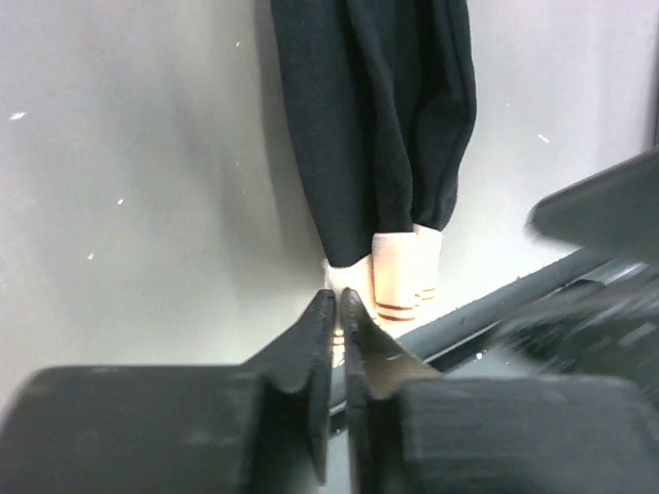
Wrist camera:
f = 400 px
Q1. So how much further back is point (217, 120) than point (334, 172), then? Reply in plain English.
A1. Roughly 2.7 centimeters.

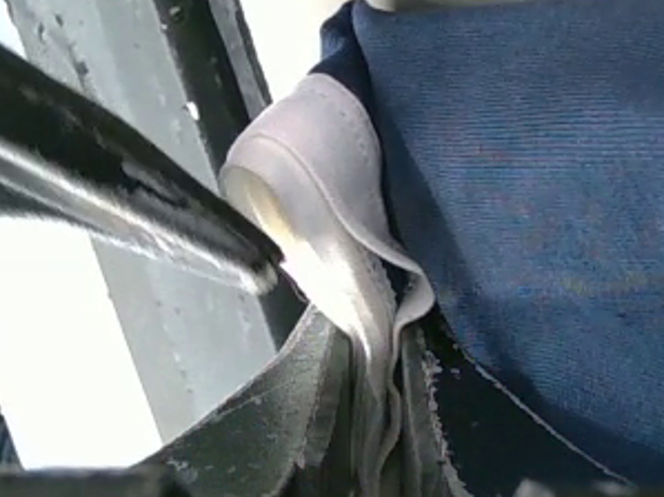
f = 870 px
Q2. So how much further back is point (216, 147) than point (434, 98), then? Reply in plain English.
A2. Roughly 10.1 centimeters.

